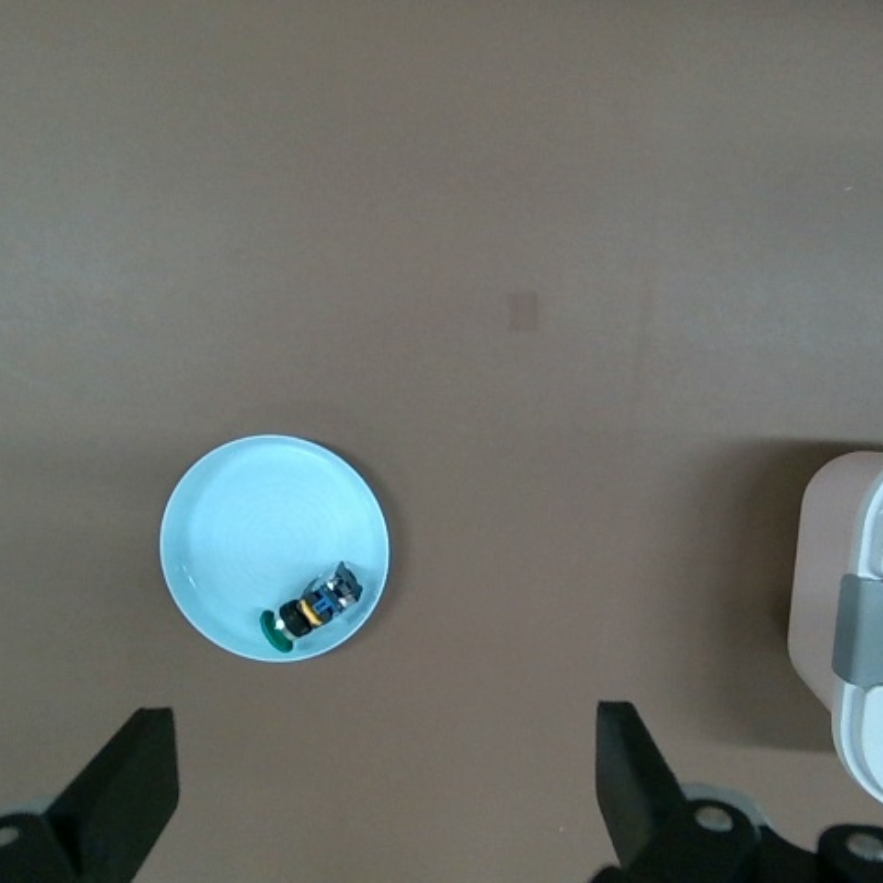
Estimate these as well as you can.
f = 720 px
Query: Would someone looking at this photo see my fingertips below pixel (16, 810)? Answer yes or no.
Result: no
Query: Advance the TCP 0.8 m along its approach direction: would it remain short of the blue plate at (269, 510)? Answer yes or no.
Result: no
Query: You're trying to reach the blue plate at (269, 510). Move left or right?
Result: left
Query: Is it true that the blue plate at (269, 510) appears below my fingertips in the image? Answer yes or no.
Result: no
